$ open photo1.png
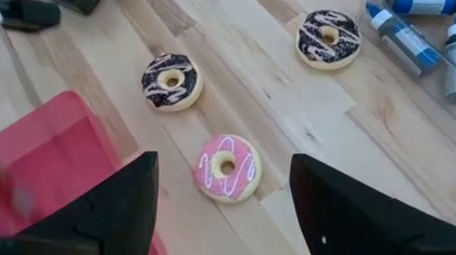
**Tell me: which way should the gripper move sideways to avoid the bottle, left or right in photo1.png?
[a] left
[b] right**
[a]

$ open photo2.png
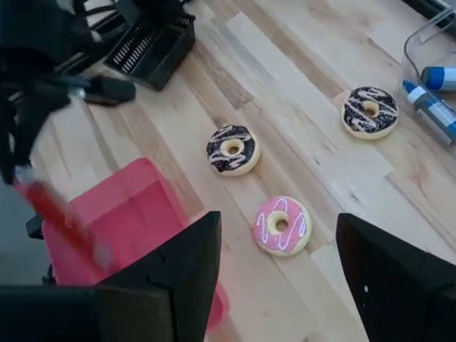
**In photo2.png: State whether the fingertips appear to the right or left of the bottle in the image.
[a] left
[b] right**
[a]

